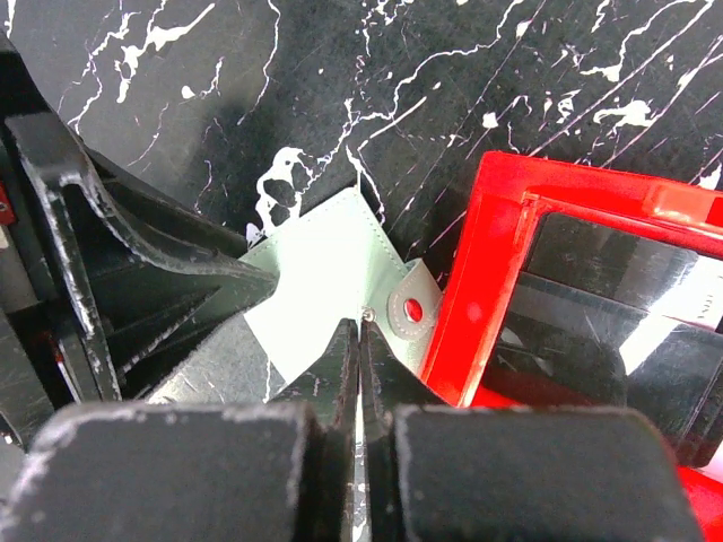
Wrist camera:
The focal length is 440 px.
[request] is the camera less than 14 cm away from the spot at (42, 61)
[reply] No.
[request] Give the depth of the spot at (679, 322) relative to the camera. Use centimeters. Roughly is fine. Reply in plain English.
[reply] The spot at (679, 322) has a depth from the camera of 17 cm.
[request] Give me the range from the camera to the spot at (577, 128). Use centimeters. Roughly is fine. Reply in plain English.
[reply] From where the picture was taken, the spot at (577, 128) is about 18 cm away.
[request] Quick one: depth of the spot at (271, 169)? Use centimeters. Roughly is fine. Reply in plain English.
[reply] In camera coordinates, the spot at (271, 169) has a depth of 20 cm.
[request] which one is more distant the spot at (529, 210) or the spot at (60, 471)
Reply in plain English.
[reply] Measured from the camera, the farther of the spot at (529, 210) and the spot at (60, 471) is the spot at (529, 210).
